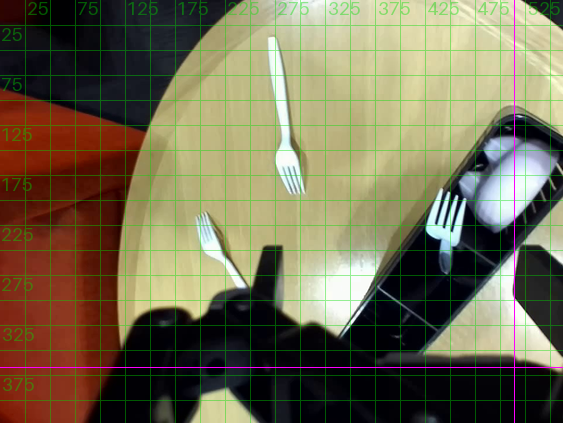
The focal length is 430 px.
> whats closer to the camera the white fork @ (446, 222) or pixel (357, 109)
the white fork @ (446, 222)
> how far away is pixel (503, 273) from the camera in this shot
39.7 cm
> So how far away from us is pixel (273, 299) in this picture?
12.7 cm
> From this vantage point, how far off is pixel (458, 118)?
36.9 cm
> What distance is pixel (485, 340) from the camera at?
42.6 cm
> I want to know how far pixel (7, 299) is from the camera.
96.2 cm
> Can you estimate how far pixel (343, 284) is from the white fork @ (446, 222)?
21.1 cm
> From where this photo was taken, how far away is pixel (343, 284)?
47.9 cm
